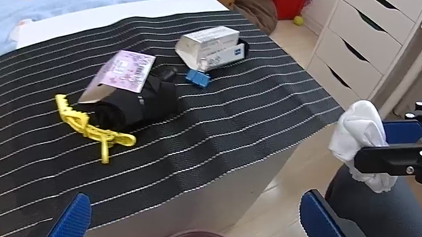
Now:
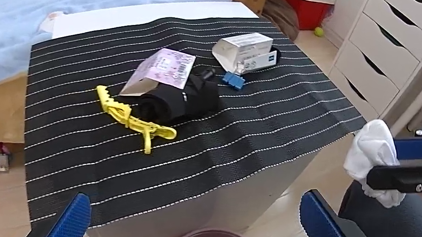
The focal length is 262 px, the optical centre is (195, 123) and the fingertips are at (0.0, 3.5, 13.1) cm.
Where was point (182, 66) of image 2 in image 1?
[139, 68]
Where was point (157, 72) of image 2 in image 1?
[112, 76]
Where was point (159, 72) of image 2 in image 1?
[115, 76]
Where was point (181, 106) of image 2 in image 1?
[137, 111]
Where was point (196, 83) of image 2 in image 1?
[154, 85]
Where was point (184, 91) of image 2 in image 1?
[140, 94]
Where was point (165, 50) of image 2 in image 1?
[123, 52]
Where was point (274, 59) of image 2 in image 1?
[241, 52]
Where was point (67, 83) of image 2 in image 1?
[30, 94]
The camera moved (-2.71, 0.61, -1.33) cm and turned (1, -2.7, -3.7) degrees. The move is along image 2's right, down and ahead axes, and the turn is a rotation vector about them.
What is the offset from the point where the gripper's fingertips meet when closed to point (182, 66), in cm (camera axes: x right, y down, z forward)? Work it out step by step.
Match in image 1: (139, 68)
Lens distortion: small
Corrected for the turn = (139, 68) rotated by (-1, 2.7, 3.7) degrees = (155, 70)
Parallax in x = 155 − 182 = -27 px
Pixels from centre = 155 − 195 = -40 px
Depth = (focal length × move right − pixels from centre × move ahead) ÷ parallax = (262 × (-2.71) − (-40) × (-1.33)) ÷ (-27) = (-710.02 − 53.2) ÷ (-27) = -763.22 ÷ (-27) = 28.3 cm
Right of the camera ≈ -1.5 cm
Down from the camera ≈ -6.3 cm
Offset = (right, down, depth) − fingertips = (-1.5, -6.3, 28.3) − (0.0, 3.5, 13.1) = (-1.5, -9.8, 15.2) cm
If I closed now, would that point be between the fingertips? no
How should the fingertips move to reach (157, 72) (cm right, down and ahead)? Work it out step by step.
Match in image 1: (112, 76)
Lens distortion: too large to triangulate
Depth by eye ≈ 26.8 cm
Right of the camera ≈ -4.0 cm
Down from the camera ≈ -5.4 cm
Offset = (right, down, depth) − fingertips = (-4.0, -5.4, 26.8) − (0.0, 3.5, 13.1) = (-4.0, -8.9, 13.7) cm
If I closed now, would that point be between the fingertips? no
